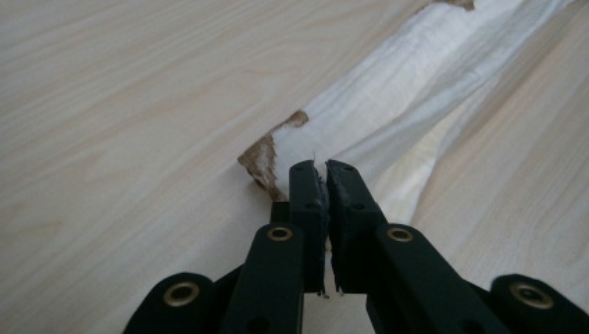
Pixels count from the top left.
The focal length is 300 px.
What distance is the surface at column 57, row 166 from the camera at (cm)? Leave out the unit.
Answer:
14.9
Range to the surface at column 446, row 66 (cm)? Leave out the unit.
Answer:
18.5
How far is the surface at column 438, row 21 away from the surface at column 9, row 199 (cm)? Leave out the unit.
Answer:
26.4
